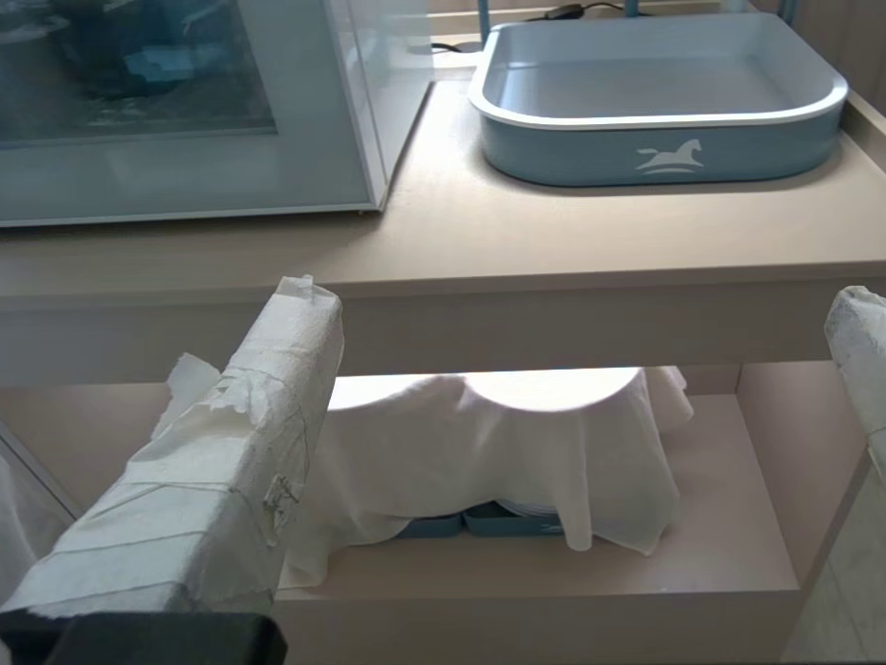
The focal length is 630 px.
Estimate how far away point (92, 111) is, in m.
0.458
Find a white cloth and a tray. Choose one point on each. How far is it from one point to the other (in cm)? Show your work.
White cloth: pixel (441, 444), depth ≈ 73.6 cm
Tray: pixel (663, 99), depth ≈ 69.1 cm
Difference across the image ≈ 46.2 cm
Depth difference = 73.6 − 69.1 = 4.5 cm
Straight-line distance = √(difference across the image² + depth difference²) = √(46.2² + 4.5²) = 46.4 cm
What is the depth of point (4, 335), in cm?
49.1
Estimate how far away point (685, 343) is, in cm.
49.4
